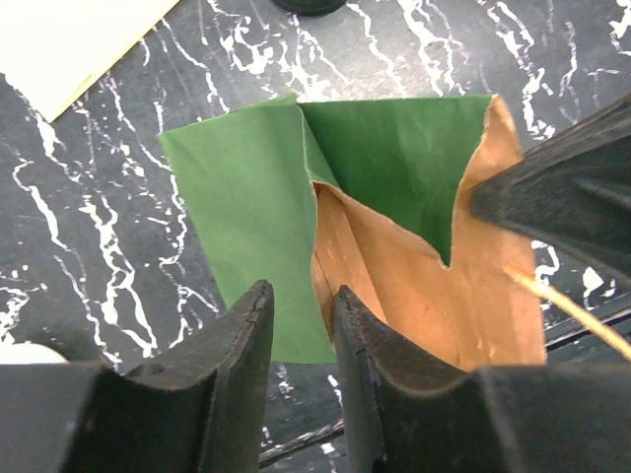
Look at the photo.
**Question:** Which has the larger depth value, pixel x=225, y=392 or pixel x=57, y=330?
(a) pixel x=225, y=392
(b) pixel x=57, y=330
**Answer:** (b)

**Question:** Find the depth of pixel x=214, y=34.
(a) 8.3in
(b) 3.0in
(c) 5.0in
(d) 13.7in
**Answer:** (d)

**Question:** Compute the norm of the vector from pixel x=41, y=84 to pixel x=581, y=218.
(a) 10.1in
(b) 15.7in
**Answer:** (b)

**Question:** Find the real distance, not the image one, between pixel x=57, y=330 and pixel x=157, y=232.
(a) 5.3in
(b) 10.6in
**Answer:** (a)

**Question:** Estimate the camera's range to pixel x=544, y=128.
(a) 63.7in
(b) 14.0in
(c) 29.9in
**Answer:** (b)

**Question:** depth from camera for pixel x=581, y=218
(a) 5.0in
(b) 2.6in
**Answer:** (a)

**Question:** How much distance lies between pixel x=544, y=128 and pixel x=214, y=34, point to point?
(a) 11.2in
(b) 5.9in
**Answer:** (a)

